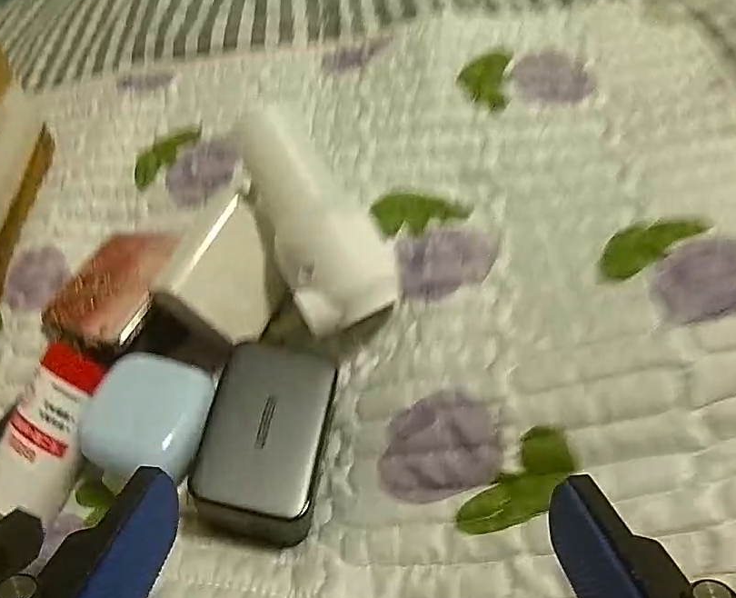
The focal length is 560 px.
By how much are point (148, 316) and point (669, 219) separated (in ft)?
0.722

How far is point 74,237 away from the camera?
0.284m

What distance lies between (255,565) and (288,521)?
26 mm

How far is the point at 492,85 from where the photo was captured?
27.1 centimetres

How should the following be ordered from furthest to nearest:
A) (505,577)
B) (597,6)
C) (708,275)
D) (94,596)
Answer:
(597,6), (708,275), (505,577), (94,596)

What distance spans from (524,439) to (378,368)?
0.064 meters

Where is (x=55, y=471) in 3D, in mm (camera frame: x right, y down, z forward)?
(-122, 66, 187)

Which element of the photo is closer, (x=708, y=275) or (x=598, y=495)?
(x=598, y=495)

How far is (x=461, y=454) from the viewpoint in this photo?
182 millimetres

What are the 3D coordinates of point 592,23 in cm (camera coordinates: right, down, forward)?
(12.9, -16.0, 27.8)

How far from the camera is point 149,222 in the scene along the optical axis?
28.2 cm

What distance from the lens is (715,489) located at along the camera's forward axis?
14.1cm

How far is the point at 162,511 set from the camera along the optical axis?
0.100m

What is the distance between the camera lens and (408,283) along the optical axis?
234 millimetres

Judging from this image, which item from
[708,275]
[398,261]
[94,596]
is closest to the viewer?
[94,596]

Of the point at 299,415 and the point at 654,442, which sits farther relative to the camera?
the point at 299,415

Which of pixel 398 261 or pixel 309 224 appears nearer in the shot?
pixel 309 224

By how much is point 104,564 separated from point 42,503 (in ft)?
0.469

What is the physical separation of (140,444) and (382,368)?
3.70 inches

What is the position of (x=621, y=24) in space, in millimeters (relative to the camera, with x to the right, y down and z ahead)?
(144, -158, 270)

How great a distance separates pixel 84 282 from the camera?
253mm

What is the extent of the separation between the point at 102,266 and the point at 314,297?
0.123 meters

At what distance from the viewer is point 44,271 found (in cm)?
27.0
